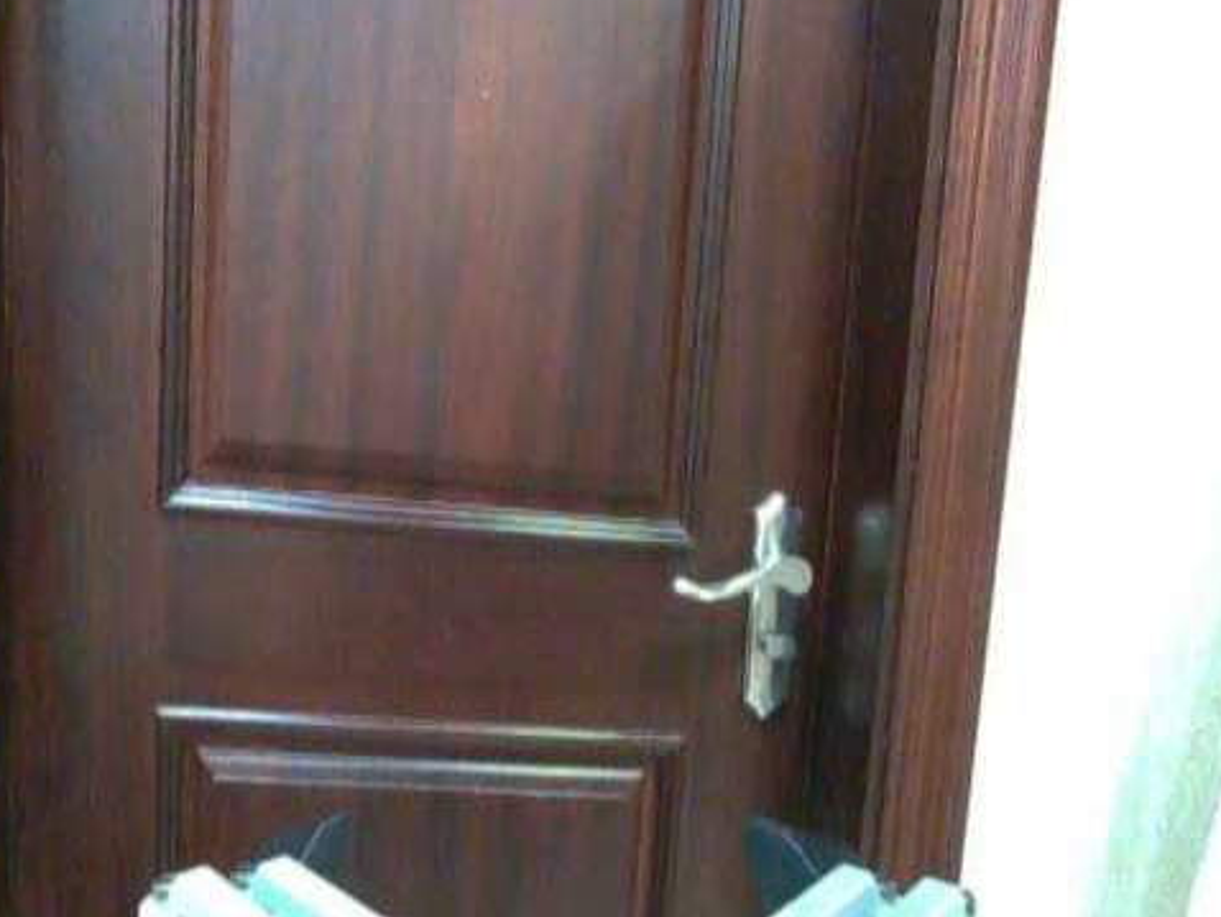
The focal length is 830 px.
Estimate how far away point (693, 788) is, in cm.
72.6
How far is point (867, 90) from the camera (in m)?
0.678
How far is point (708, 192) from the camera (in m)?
0.681
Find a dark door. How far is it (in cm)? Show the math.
Position in the image: (445, 453)
Edges: (11, 550), (818, 550)
Size in the image = 818 − 11 = 807 px
Actual size ≈ 66.1 cm
Distance from the camera = focal length × actual size / size in the image = 830 × 66.1 / 807 = 68.0 cm
